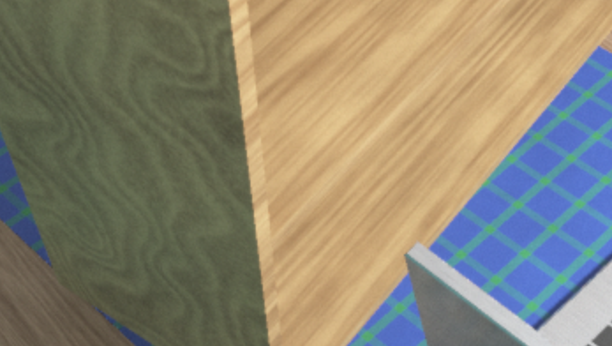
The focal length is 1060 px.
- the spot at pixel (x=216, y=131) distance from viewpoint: 429 mm
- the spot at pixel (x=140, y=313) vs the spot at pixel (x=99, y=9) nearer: the spot at pixel (x=99, y=9)
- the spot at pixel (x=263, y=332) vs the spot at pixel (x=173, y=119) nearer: the spot at pixel (x=173, y=119)
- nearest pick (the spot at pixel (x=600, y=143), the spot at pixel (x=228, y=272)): the spot at pixel (x=228, y=272)
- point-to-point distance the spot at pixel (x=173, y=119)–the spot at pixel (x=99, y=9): 52 mm
